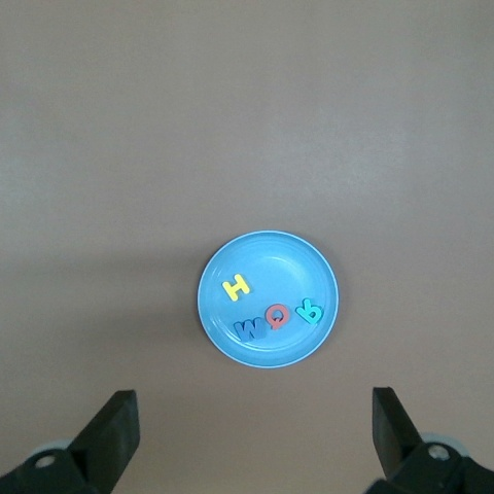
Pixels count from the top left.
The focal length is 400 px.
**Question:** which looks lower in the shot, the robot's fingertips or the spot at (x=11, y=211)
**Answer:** the robot's fingertips

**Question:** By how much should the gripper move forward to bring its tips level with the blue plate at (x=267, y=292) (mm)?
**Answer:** 410 millimetres

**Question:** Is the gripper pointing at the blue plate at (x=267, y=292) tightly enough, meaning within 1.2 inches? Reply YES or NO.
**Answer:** NO

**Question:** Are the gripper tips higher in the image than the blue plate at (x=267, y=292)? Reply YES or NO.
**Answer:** NO

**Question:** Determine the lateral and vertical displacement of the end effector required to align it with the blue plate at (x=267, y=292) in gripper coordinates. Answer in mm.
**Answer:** 7 millimetres left, 52 millimetres down

